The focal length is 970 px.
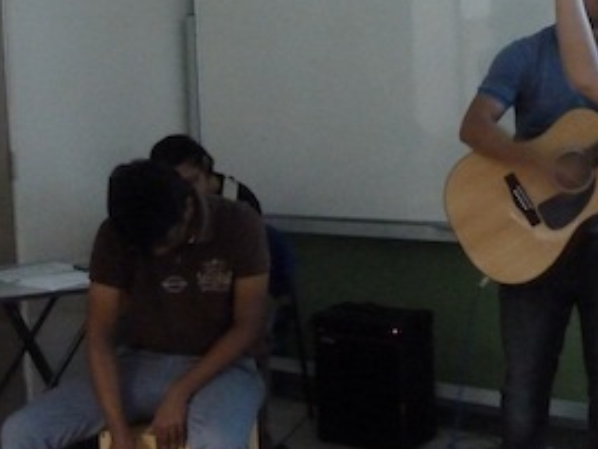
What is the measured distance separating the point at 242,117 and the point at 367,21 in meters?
0.67

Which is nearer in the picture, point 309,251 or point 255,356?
point 255,356

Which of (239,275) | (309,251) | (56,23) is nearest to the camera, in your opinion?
(239,275)

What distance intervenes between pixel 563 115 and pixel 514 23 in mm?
747

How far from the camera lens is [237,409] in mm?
2235

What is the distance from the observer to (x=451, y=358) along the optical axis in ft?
11.9

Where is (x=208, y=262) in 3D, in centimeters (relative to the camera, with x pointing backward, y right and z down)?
(-235, -22, 9)

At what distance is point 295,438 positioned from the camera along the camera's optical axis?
3.51m

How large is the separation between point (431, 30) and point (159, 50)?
1.10 m

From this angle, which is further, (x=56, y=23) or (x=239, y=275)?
(x=56, y=23)

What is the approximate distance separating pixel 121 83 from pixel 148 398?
5.20 ft

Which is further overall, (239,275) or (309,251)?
(309,251)

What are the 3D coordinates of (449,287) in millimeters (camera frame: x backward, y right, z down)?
(-3581, 554, 228)

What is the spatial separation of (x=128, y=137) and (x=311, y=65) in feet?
2.42

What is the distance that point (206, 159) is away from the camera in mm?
2774

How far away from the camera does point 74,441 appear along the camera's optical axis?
2.28 meters

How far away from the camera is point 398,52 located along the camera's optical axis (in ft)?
11.1

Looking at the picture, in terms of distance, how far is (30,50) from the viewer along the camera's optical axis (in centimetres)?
321

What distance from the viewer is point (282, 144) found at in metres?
3.73

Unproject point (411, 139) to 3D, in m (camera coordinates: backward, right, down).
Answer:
(-3.40, 0.40, -0.30)

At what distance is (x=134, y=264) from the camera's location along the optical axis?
2.38 m

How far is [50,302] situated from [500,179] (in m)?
1.37

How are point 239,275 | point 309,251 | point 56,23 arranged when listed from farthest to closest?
point 309,251 → point 56,23 → point 239,275
